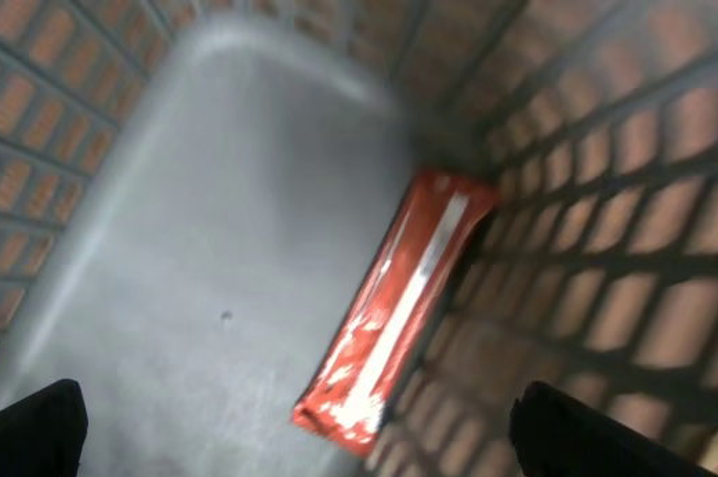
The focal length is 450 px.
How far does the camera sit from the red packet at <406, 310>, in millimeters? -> 265 millimeters
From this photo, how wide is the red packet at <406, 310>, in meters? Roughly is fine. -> 0.04 meters
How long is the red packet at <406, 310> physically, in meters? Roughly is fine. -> 0.17 meters
